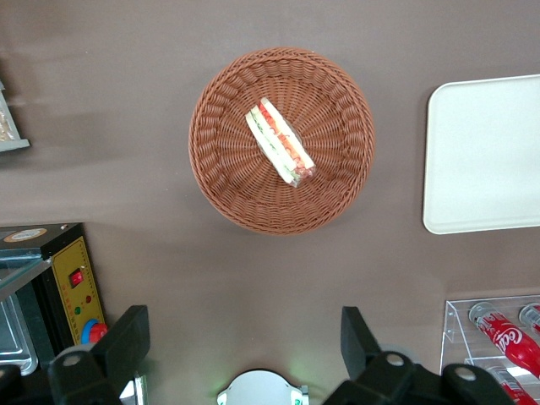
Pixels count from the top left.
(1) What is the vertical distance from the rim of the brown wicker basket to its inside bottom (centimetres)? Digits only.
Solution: 4.7
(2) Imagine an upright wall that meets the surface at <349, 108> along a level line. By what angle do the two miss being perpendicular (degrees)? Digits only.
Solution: 65
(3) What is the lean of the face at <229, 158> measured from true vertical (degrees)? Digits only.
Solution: 89
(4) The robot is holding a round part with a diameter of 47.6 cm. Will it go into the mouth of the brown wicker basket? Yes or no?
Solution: No.
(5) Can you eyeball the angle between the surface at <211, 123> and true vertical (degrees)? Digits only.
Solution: 31
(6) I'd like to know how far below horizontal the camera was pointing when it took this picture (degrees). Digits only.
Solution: 74
